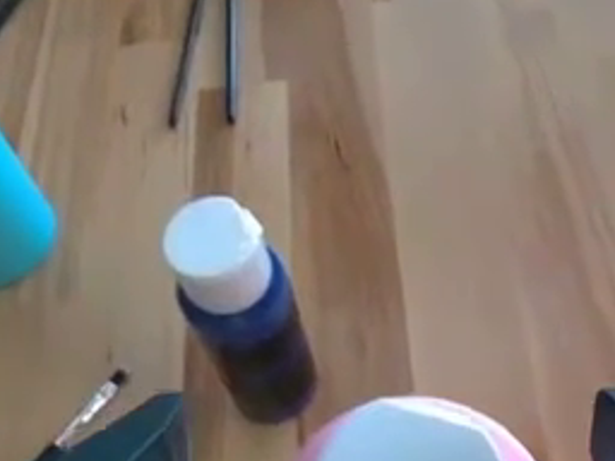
breadth of the tiny blue bottle at pixel (239,308) = 0.031m
